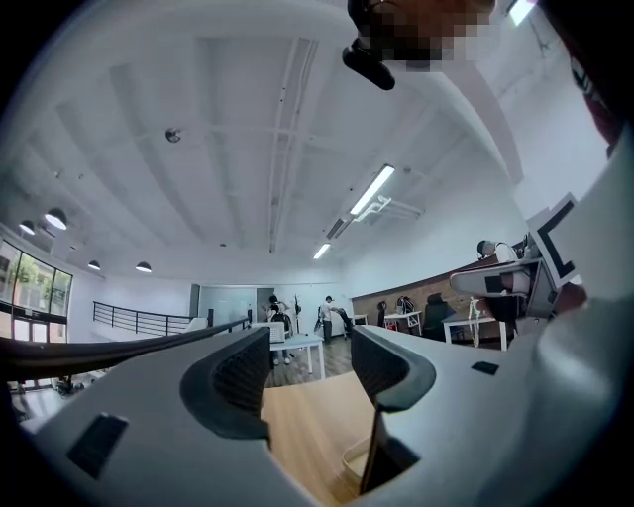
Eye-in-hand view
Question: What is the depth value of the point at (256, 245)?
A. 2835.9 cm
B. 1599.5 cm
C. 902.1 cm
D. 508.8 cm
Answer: D

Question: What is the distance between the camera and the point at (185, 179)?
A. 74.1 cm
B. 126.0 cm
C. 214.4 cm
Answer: C

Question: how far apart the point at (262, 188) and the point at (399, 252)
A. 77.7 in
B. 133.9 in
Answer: B

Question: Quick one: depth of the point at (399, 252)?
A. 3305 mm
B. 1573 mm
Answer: A

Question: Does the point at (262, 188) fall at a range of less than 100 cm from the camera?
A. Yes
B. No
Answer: B

